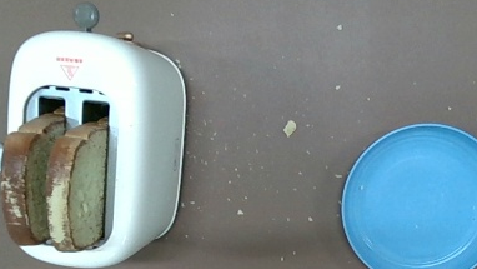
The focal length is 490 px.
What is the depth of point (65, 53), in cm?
43.0
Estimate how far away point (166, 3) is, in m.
0.573
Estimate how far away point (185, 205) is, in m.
0.615
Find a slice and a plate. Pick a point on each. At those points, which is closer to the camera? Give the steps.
Slice: at (26, 148), depth ≈ 38.2 cm
Plate: at (423, 195), depth ≈ 59.5 cm
Comparison: 38.2 < 59.5
Answer: slice
